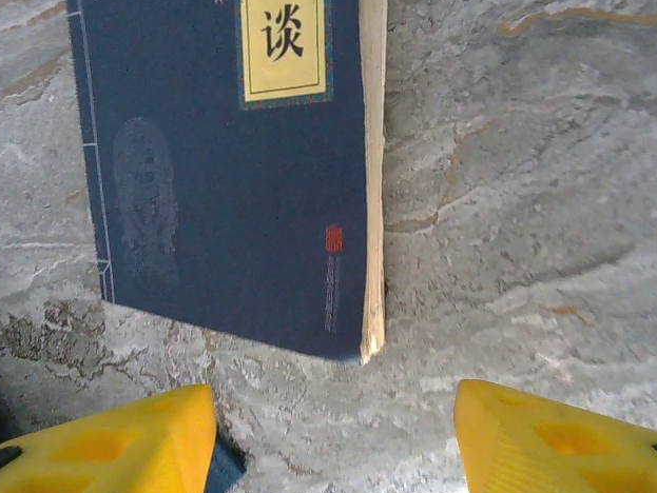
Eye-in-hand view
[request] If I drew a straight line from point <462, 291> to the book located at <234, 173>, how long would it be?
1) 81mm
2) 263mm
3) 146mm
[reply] 1) 81mm
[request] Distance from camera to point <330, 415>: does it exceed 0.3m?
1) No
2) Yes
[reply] 1) No
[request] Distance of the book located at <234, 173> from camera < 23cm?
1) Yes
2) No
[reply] 1) Yes
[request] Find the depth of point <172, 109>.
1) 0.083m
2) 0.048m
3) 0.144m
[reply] 3) 0.144m
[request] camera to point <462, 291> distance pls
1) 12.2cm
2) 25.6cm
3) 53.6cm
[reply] 1) 12.2cm
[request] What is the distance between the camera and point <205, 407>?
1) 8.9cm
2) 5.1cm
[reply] 1) 8.9cm
